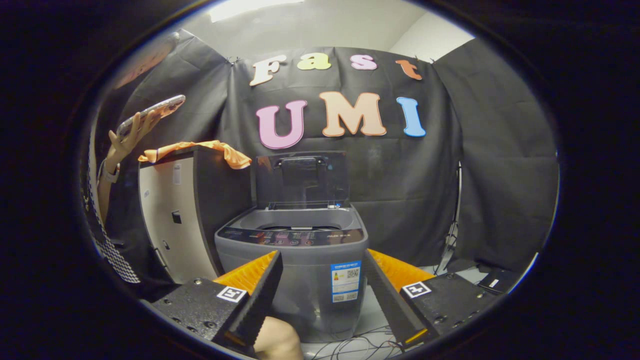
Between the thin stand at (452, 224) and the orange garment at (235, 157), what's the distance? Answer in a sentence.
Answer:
In the real scene, the thin stand at (452, 224) and the orange garment at (235, 157) are separated by 134.2 centimetres, point to point.
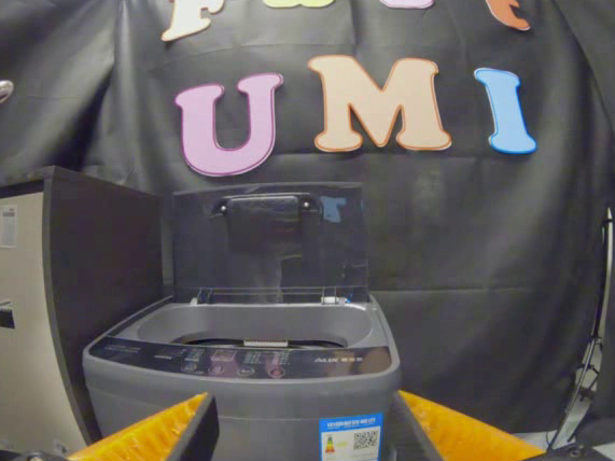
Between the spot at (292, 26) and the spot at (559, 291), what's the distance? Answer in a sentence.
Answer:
In the real scene, the spot at (292, 26) and the spot at (559, 291) are separated by 114.2 centimetres, point to point.
